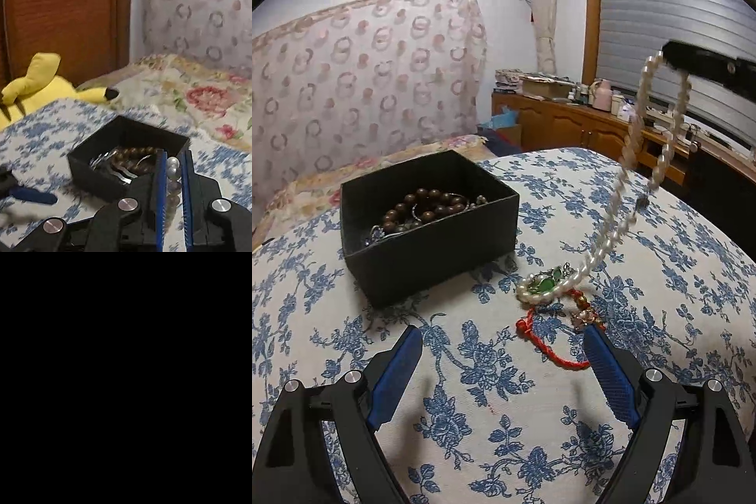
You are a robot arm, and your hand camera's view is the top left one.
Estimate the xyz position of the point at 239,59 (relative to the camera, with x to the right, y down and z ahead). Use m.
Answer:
(0.993, -0.584, 1.899)

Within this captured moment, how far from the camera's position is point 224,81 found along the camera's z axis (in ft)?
4.277

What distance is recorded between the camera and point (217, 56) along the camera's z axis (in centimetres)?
200.3

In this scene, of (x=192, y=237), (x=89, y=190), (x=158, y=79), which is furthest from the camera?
(x=158, y=79)

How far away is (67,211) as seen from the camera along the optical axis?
307 millimetres

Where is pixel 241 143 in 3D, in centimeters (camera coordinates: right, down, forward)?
(43.4, 7.4, 83.4)

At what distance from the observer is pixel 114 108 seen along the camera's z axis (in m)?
1.017

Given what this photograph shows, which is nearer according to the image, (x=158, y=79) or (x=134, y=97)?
(x=134, y=97)

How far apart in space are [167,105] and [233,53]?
4.045 feet

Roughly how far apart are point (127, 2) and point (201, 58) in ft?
2.916

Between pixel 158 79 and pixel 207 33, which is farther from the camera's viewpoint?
pixel 207 33

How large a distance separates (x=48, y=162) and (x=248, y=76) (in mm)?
2015

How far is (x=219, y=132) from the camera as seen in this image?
90.0 cm

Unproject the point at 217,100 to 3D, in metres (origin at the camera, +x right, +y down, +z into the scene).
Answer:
(0.454, -0.123, 1.138)

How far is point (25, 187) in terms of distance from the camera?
0.871ft

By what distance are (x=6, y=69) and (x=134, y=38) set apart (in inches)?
68.72

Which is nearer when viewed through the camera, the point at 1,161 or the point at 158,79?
the point at 1,161

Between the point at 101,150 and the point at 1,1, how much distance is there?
81.5 cm

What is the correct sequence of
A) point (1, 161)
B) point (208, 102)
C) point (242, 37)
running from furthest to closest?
point (242, 37) → point (208, 102) → point (1, 161)

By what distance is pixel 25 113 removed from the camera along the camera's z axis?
0.729 meters

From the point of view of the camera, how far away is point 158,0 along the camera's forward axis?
206.3 centimetres

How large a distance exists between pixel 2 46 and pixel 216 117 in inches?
38.66

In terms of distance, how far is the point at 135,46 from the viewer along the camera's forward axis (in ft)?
8.091
